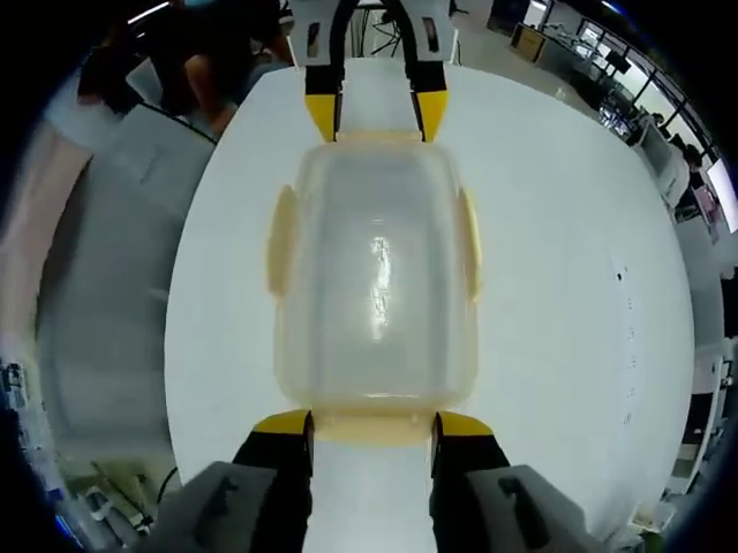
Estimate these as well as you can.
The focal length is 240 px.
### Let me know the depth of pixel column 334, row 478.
Approx. 6.7 inches

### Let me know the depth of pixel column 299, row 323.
Approx. 6.8 inches

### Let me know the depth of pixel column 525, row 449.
Approx. 6.7 inches

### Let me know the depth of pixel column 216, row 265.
Approx. 8.5 inches

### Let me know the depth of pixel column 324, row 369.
Approx. 6.3 inches

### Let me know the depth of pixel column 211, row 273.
Approx. 8.4 inches

